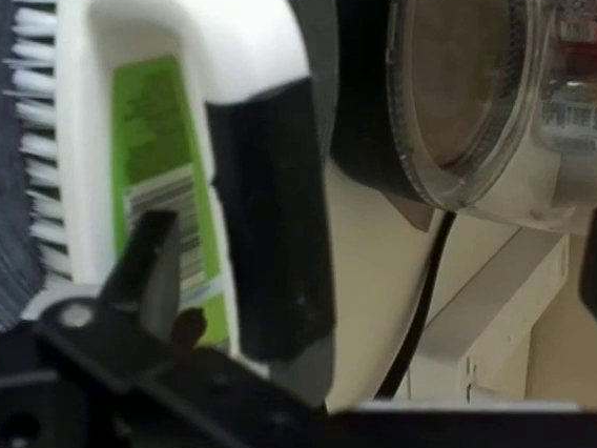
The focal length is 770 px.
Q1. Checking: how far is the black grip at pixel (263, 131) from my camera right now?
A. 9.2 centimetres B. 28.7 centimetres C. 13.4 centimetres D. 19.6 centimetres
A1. C

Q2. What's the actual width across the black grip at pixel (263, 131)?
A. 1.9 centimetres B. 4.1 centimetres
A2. A

